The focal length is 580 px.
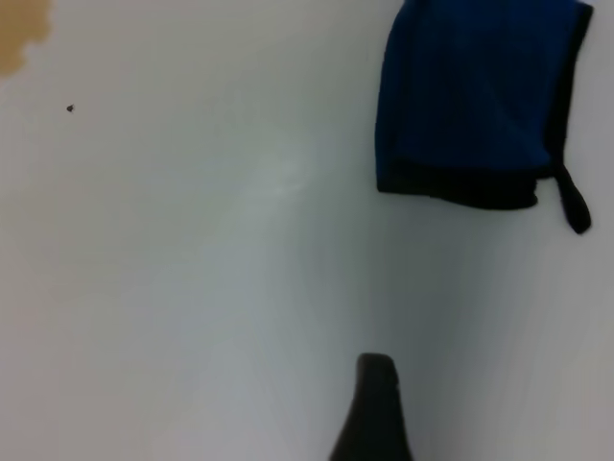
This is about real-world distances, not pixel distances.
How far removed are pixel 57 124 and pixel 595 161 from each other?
321 millimetres

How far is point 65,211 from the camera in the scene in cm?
34.6

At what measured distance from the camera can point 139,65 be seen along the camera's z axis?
34.5 cm

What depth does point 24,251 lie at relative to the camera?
0.345m

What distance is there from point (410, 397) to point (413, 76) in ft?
0.631

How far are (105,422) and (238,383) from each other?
0.082 meters

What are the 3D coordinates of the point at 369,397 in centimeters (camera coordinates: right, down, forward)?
(1.2, 2.9, 10.4)

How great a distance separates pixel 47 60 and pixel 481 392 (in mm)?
325

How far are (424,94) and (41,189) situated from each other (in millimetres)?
231

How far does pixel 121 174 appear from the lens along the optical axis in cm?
34.6

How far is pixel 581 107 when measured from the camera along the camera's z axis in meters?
0.354

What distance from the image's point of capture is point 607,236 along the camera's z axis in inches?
14.04

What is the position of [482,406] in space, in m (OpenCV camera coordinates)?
(0.110, 0.104, 0.358)

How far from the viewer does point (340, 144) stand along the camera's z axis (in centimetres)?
35.0

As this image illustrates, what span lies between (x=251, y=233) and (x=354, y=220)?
0.062m

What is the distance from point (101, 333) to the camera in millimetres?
349

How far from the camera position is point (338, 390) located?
1.165 ft

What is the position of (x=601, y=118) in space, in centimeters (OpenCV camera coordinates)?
(18.0, -7.0, 35.5)
